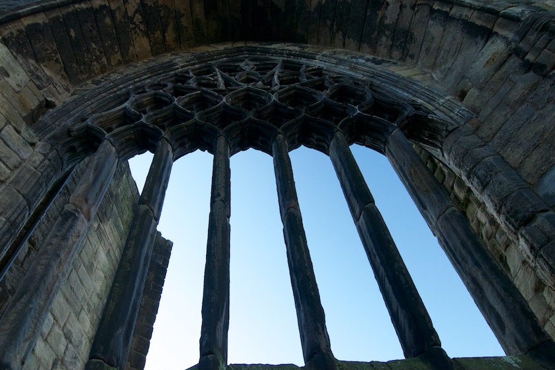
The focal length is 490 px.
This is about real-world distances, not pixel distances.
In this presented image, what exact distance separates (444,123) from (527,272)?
1626mm

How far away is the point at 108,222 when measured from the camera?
20.6 ft

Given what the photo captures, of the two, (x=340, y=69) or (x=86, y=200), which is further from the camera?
(x=340, y=69)

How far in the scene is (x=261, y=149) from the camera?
209 inches

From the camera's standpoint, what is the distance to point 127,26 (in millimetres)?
6653

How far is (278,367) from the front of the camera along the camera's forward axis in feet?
8.08

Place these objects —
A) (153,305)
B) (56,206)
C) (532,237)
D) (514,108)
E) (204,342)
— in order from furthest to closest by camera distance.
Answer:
1. (153,305)
2. (56,206)
3. (514,108)
4. (532,237)
5. (204,342)

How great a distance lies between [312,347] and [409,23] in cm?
503

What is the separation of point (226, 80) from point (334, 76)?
56.2 inches

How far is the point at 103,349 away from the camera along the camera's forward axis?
2.54 meters

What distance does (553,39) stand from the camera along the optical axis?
14.8 feet

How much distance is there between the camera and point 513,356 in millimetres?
2579

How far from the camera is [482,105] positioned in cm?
498

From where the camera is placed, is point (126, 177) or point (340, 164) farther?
point (126, 177)

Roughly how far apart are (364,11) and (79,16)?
3.74 meters

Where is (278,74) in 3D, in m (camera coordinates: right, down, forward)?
(0.01, -1.49, 6.59)

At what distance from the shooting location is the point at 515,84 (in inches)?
185

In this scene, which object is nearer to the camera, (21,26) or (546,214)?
(546,214)

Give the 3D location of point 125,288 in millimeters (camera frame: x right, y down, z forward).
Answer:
(-907, 618, 2903)

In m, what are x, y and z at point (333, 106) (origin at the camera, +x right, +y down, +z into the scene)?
(0.63, -0.89, 5.62)

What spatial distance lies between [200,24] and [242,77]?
5.11 ft

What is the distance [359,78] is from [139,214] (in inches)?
145

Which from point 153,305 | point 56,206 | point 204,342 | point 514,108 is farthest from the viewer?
point 153,305
